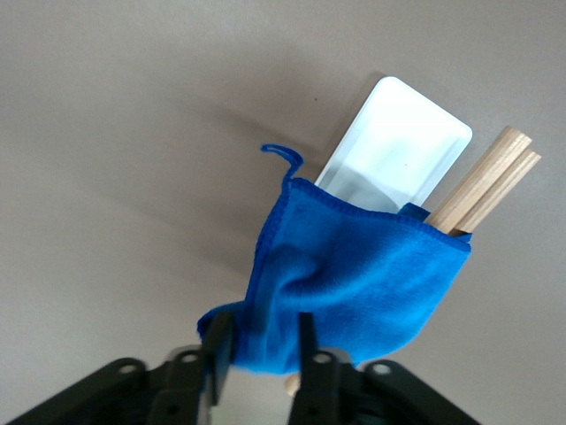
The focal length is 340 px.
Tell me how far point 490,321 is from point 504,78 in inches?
12.13

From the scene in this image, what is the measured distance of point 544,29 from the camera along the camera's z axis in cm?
29.2

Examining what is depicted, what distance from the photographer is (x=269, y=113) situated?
299 millimetres

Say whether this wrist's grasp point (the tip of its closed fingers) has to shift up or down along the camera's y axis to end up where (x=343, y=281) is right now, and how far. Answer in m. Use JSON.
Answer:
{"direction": "up", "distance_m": 0.029}

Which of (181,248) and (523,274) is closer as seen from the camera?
(181,248)

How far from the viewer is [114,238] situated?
1.098 feet

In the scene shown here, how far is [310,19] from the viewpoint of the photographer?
0.882 feet

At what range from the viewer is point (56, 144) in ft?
0.949

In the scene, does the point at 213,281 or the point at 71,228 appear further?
the point at 213,281

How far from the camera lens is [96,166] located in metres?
0.301

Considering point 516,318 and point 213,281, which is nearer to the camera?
point 213,281

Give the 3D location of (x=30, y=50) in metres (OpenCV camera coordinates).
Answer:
(-0.193, -0.125, 0.257)

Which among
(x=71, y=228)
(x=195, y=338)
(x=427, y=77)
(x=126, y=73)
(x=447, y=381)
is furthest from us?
(x=447, y=381)

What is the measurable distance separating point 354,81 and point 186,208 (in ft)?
0.631

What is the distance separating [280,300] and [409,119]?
226 millimetres

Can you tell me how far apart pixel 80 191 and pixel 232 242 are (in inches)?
5.80

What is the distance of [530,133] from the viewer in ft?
1.097

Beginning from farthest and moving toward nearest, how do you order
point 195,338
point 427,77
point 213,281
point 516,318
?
point 516,318 → point 195,338 → point 213,281 → point 427,77

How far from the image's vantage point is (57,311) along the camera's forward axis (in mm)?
365

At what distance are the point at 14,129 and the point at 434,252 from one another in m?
0.331

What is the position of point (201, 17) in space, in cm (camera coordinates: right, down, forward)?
(-6.5, -15.2, 26.0)

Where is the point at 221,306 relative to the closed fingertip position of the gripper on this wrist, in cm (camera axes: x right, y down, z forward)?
(-2.1, -1.8, 0.5)

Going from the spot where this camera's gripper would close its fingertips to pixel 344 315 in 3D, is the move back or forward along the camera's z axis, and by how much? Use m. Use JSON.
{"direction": "forward", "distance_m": 0.019}

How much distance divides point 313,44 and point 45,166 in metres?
0.252

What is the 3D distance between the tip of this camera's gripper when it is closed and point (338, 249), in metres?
0.060

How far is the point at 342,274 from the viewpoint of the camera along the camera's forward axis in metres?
0.174

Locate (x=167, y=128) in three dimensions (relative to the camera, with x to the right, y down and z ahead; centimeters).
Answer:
(-10.2, -7.5, 29.4)
